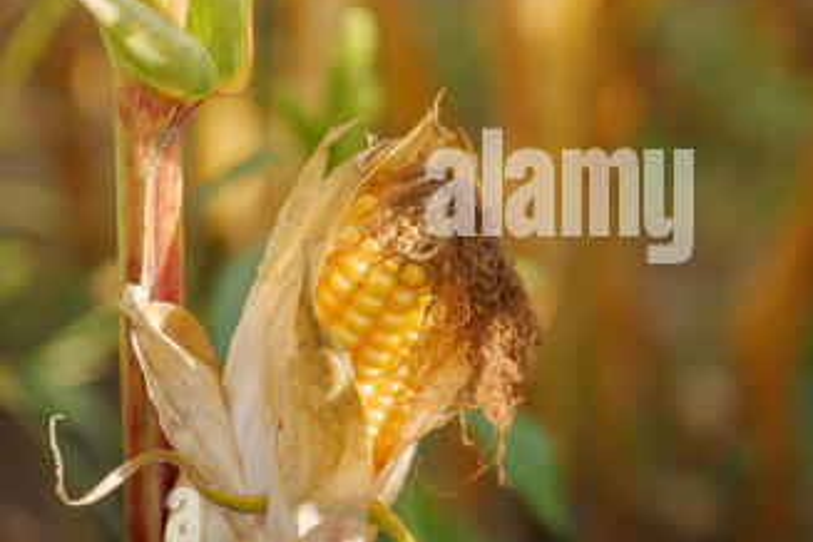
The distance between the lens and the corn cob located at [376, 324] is 66 centimetres.
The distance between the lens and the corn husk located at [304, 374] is 64 centimetres.
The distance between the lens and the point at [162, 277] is 65 centimetres.
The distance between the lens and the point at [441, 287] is 67 centimetres.
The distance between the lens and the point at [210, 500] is 66 centimetres.
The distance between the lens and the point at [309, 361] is 63 centimetres.
